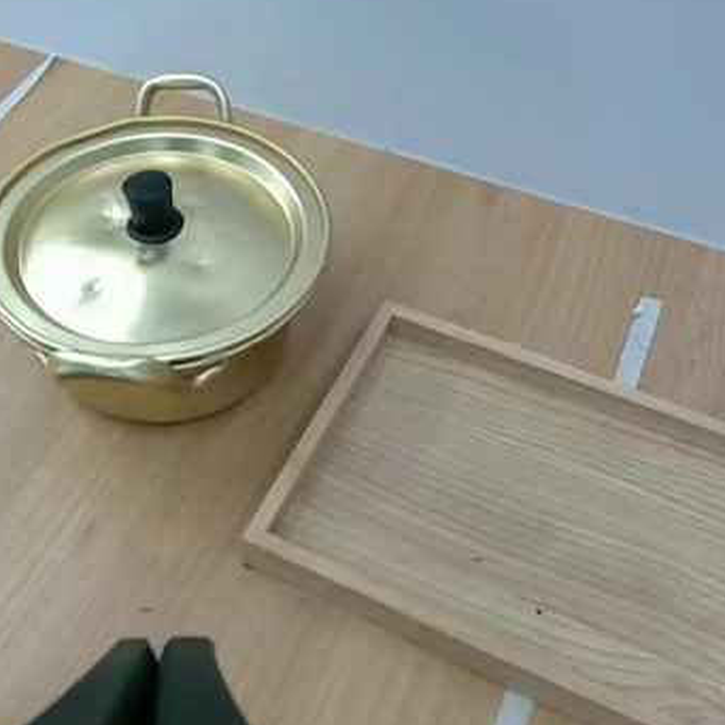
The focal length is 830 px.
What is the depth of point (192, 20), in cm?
53.6
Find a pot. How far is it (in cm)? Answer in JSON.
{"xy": [152, 251], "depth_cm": 38.3}
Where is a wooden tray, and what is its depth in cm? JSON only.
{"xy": [689, 583], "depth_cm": 35.8}
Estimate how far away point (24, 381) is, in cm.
44.2
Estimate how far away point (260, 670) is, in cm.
34.9
